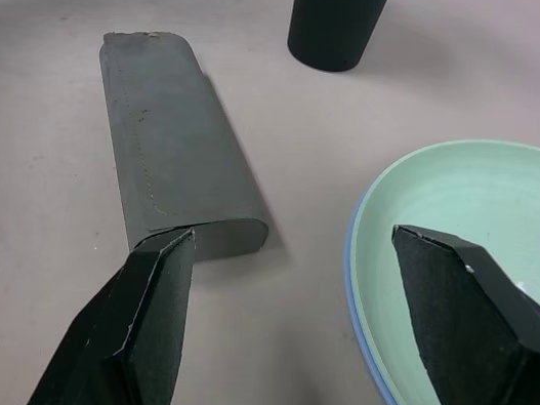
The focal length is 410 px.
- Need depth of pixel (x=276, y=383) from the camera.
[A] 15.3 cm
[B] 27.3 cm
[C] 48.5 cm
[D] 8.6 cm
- A
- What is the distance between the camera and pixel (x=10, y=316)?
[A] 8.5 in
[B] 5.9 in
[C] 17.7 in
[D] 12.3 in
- B
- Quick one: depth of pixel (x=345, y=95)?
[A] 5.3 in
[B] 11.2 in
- B
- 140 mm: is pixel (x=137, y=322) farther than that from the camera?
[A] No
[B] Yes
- A
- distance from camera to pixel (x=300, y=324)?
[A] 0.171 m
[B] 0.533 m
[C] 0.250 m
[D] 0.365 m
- A
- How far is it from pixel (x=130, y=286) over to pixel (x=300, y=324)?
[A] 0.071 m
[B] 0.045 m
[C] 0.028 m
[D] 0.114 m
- D
